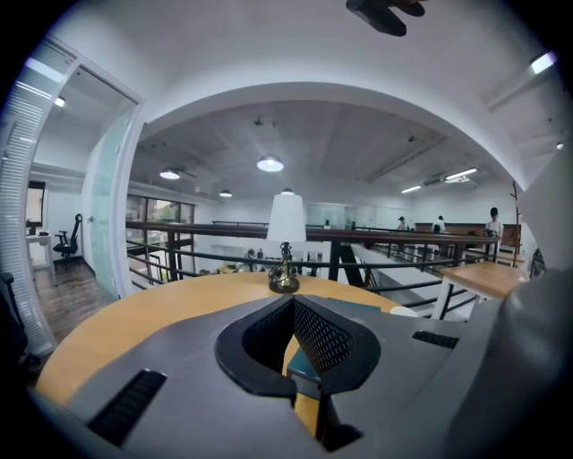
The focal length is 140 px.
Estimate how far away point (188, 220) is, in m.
5.275
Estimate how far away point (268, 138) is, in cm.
310.3
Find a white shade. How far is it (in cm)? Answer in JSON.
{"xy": [287, 227], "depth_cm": 46.4}
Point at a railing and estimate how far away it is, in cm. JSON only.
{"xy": [389, 241], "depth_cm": 77.9}
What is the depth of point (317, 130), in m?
2.855
